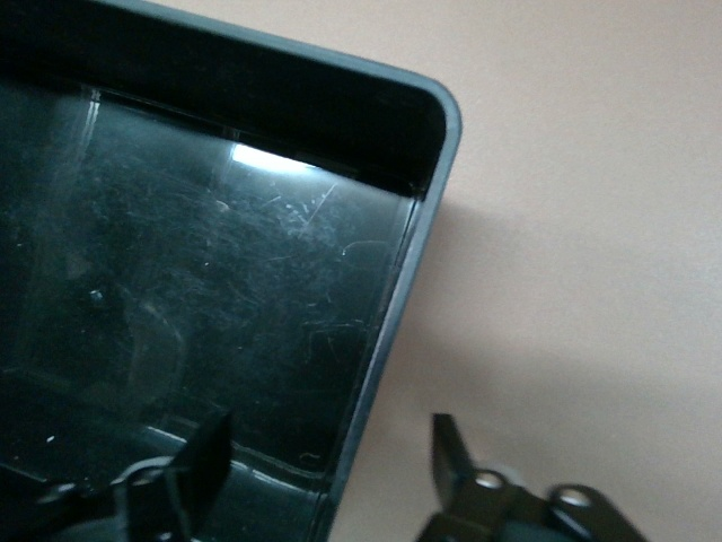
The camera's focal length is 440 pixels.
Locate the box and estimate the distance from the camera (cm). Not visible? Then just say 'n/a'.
x=226, y=283, 24 cm
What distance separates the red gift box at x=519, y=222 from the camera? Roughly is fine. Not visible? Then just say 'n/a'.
n/a
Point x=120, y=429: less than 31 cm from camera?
Yes.
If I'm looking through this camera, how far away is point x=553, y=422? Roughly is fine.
21 cm.
